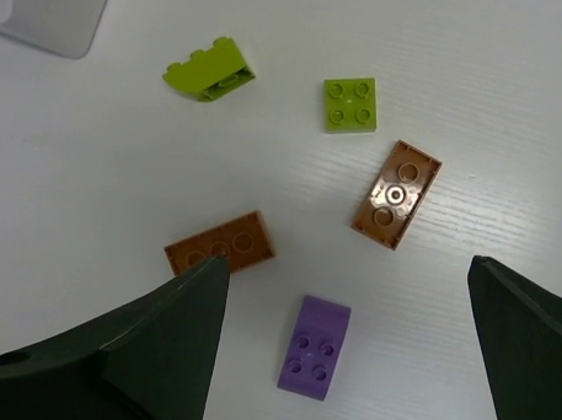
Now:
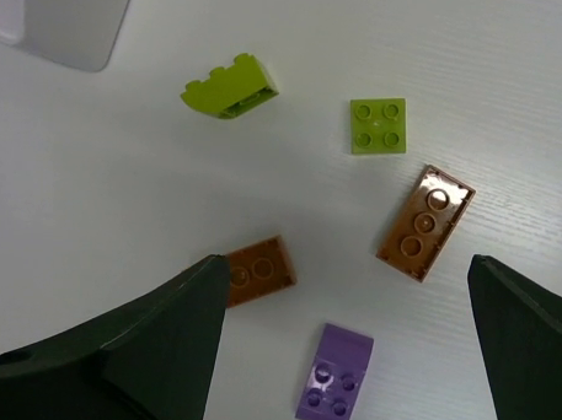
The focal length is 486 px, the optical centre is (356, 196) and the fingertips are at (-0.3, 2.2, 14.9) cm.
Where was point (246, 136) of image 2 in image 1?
[225, 117]
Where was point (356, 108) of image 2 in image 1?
[329, 87]
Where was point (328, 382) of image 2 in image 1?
[309, 349]
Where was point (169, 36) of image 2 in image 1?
[148, 23]
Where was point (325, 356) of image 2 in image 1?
[305, 326]
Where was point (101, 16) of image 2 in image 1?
[83, 4]
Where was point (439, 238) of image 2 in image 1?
[410, 209]
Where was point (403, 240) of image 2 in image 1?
[376, 211]
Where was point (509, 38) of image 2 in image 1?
[467, 24]
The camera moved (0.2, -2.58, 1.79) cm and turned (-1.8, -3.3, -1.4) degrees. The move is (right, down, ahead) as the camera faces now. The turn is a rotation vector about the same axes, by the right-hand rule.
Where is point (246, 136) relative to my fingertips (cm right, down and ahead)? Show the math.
In image 1: (225, 117)
Lens distortion: small
With the camera's turn undone = (225, 117) rotated by (1.8, 3.3, 1.4) degrees = (256, 100)
Parallax in y = 100 − 136 = -36 px
Pixels from centre = 100 − 196 = -96 px
Depth = (focal length × move down − pixels from centre × move ahead) ÷ parallax = (486 × (-2.58) − (-96) × 1.79) ÷ (-36) = (-1253.88 − (-171.84)) ÷ (-36) = -1082.04 ÷ (-36) = 30.1 cm
Right of the camera = (x − centre x) × depth ÷ focal length = (246 − 356) × 30.1 ÷ 486 = -6.8 cm
Down from the camera = (y − centre y) × depth ÷ focal length = (136 − 196) × 30.1 ÷ 486 = -3.7 cm
Offset = (right, down, depth) − fingertips = (-6.8, -3.7, 30.1) − (-0.3, 2.2, 14.9) = (-6.5, -5.9, 15.2) cm
Would the fingertips close on that exact spot? no
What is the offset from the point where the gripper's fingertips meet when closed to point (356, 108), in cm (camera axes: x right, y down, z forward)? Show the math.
In image 1: (329, 87)
Lens distortion: small
With the camera's turn undone = (329, 87) rotated by (1.8, 3.3, 1.4) degrees = (360, 71)
Parallax in y = 71 − 108 = -37 px
Pixels from centre = 71 − 196 = -125 px
Depth = (focal length × move down − pixels from centre × move ahead) ÷ parallax = (486 × (-2.58) − (-125) × 1.79) ÷ (-37) = (-1253.88 − (-223.75)) ÷ (-37) = -1030.13 ÷ (-37) = 27.8 cm
Right of the camera = (x − centre x) × depth ÷ focal length = (356 − 356) × 27.8 ÷ 486 = 0.0 cm
Down from the camera = (y − centre y) × depth ÷ focal length = (108 − 196) × 27.8 ÷ 486 = -5.0 cm
Offset = (right, down, depth) − fingertips = (0.0, -5.0, 27.8) − (-0.3, 2.2, 14.9) = (0.3, -7.2, 12.9) cm
Would the fingertips close on that exact spot? no
